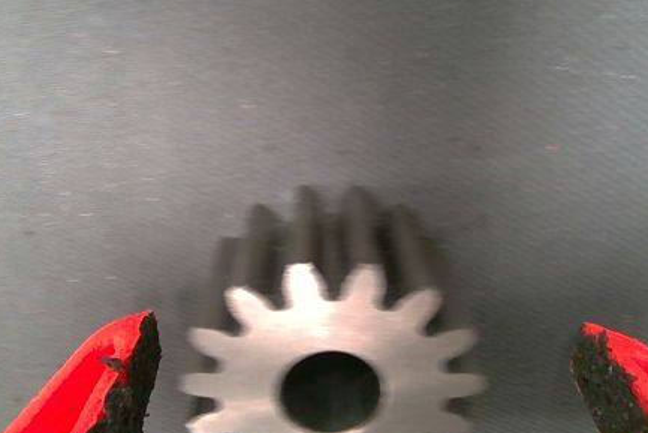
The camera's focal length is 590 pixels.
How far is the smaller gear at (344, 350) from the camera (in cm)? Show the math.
Actual size ≈ 3.7 cm
Edges: (226, 306), (466, 397)
Size in the image = √((466 − 226)² + (397 − 306)²) = 257 px
Distance from the camera = focal length × actual size ÷ size in the image = 590 × 3.7 ÷ 257 = 8.5 cm
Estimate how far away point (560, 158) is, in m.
0.098
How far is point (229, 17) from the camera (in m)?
0.088
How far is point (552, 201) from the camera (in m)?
0.101
